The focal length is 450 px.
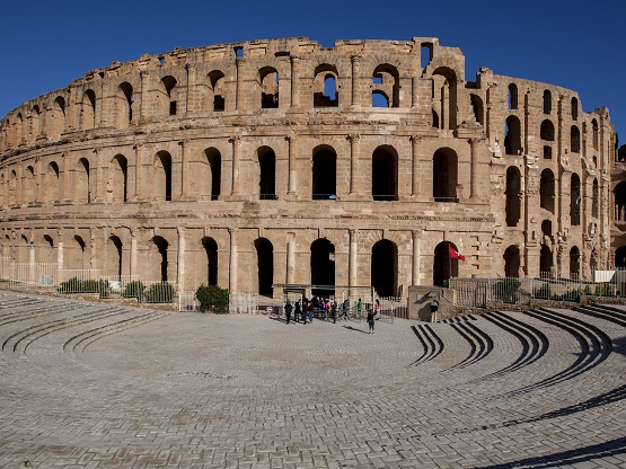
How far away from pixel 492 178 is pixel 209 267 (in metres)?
19.8

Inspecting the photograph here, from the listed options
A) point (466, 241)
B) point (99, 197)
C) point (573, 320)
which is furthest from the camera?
point (99, 197)

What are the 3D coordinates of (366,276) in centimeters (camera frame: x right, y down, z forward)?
(300, 238, 2502)

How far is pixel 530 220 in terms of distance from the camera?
3083 cm

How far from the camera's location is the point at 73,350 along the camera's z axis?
14.0 metres

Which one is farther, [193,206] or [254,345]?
[193,206]

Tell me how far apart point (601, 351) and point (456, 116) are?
17.9 meters

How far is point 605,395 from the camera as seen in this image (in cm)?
791

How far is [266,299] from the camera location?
26.4m

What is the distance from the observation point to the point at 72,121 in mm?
31990

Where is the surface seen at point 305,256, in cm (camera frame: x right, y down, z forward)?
(-44, 125, 2543)

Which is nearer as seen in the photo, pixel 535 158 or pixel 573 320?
pixel 573 320

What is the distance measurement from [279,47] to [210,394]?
22.5 meters

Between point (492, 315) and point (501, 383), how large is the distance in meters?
10.6

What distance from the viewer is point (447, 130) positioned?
85.1ft

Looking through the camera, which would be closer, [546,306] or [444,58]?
[546,306]

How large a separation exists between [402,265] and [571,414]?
18413 mm

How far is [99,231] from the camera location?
30041mm

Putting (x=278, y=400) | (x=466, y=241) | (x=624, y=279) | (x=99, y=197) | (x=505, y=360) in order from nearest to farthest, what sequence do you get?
(x=278, y=400) → (x=505, y=360) → (x=624, y=279) → (x=466, y=241) → (x=99, y=197)

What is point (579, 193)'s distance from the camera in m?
33.9

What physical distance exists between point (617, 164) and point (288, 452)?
4295cm

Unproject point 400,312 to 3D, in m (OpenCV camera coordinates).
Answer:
(4.41, 3.92, 22.17)

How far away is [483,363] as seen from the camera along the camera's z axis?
39.1 ft
